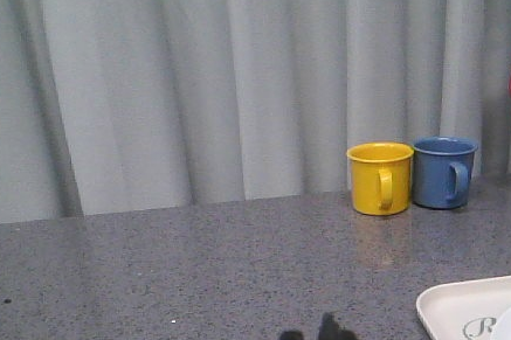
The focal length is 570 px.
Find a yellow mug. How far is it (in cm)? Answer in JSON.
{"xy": [380, 164], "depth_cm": 62.6}
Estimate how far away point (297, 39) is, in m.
0.681
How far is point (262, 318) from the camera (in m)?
0.468
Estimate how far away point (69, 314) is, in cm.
49.1
